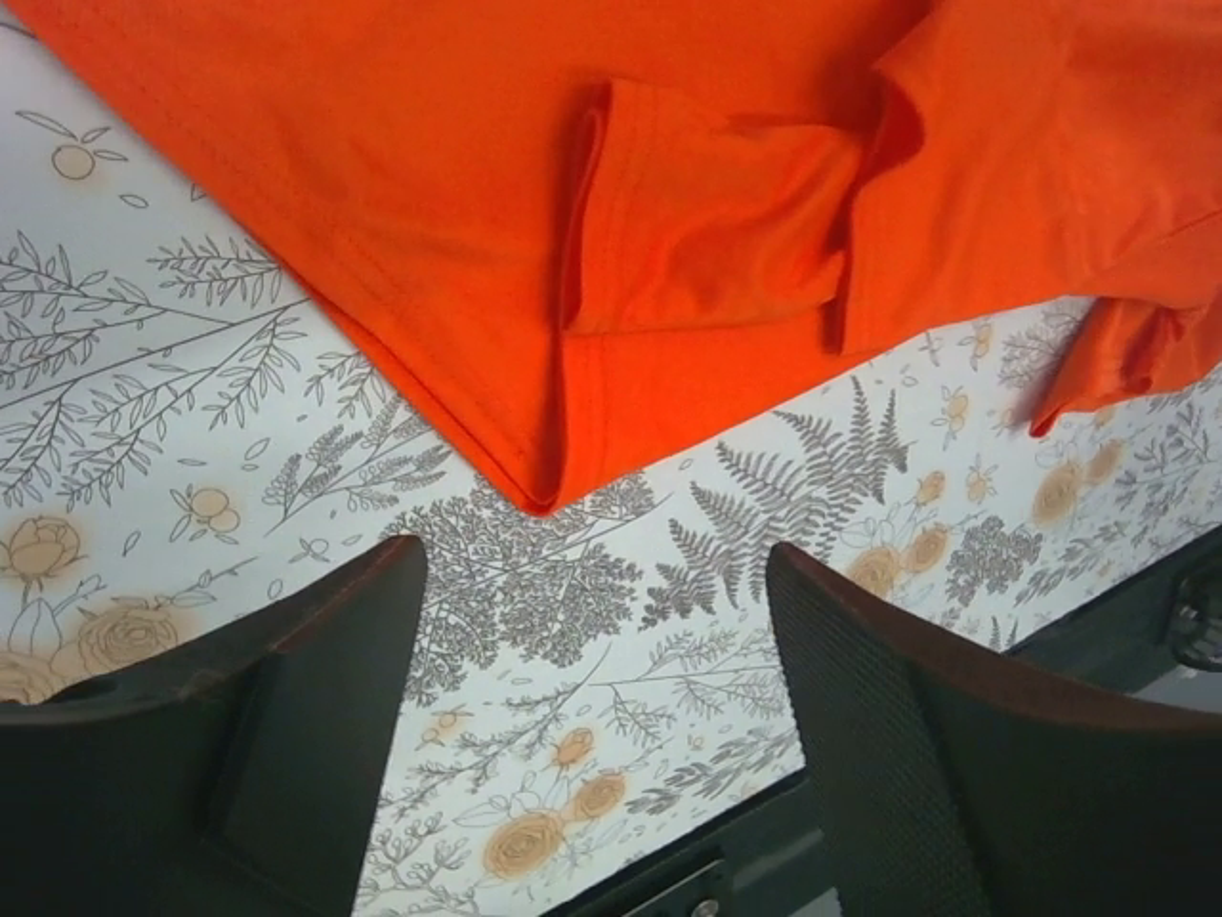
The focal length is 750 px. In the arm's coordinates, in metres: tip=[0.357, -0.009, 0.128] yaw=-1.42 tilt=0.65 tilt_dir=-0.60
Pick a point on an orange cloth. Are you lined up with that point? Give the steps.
Orange cloth: pixel (604, 228)
Spot straight below the gripper: (432, 396)
Error right in the image ~ 0.057 m
Error up in the image ~ 0.050 m
Image right, in the arm's axes = (cos(yaw), sin(yaw)) = (cos(-1.42), sin(-1.42)) = (0.150, -0.989)
Image up, in the arm's axes = (-sin(yaw), cos(yaw)) = (0.989, 0.150)
Move = error right * image right + error up * image up = 0.057 * (0.150, -0.989) + 0.050 * (0.989, 0.150) = (0.058, -0.049) m
New position = tip + move = (0.357, -0.009) + (0.058, -0.049) = (0.415, -0.058) m
Length of the move = sqrt(0.058**2 + (-0.049)**2) = 0.076 m
Lined up (within 0.02 m)? 0.076 >= 0.02, so no
